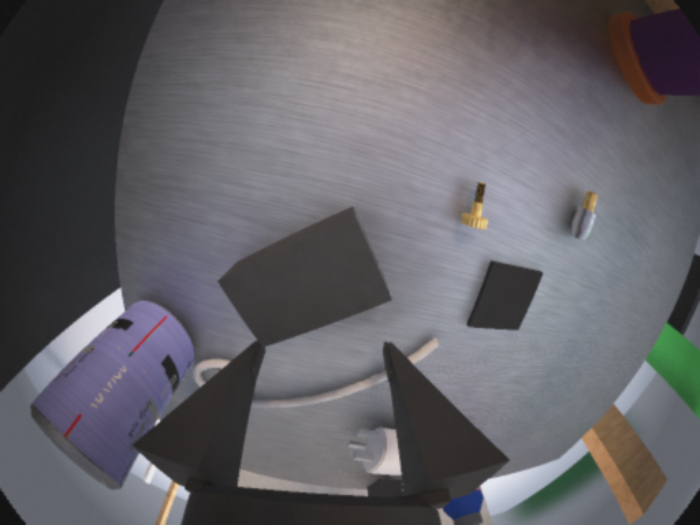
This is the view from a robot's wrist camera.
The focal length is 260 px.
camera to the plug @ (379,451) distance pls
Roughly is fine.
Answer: 17 centimetres.
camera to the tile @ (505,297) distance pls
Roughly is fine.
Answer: 15 centimetres.
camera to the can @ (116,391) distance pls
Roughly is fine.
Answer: 8 centimetres.
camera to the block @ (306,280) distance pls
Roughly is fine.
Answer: 11 centimetres.
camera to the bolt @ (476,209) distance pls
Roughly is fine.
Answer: 12 centimetres.
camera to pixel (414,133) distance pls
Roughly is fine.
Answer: 12 centimetres.
